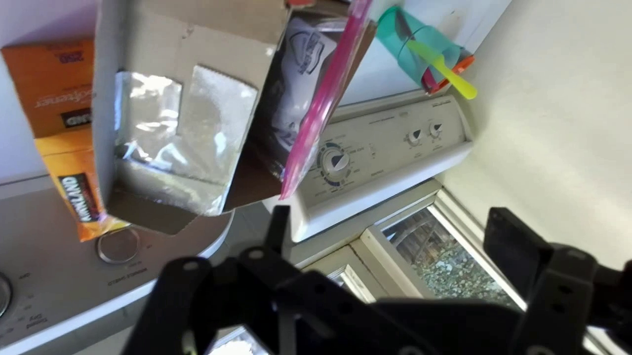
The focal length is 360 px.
Prompt: How far into the scene is the bag at (321, 109), counting from the camera?
(A) 17.5 cm
(B) 99.7 cm
(C) 55.8 cm
(D) 31.3 cm
Response: D

Prompt: Need depth of the orange carton at (61, 93) from the camera.
(A) 49.2 cm
(B) 21.7 cm
(C) 32.7 cm
Response: C

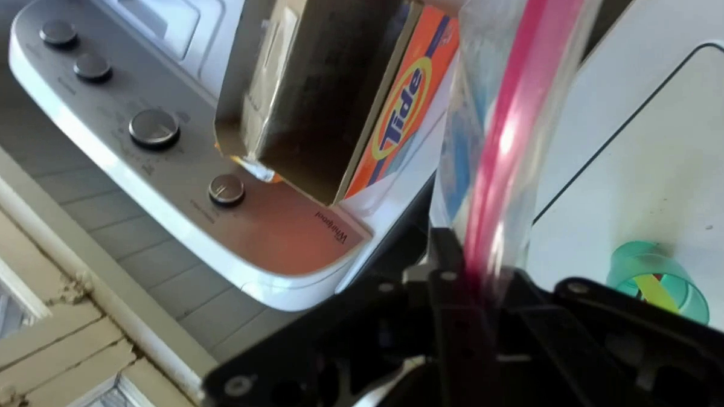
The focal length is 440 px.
Prompt: How far into the scene is the surface at (716, 61), counting from the camera?
(A) 48.2 cm
(B) 31.5 cm
Response: A

Prompt: Need depth of the surface at (30, 362) from the camera.
(A) 64.8 cm
(B) 30.2 cm
(C) 14.1 cm
Response: A

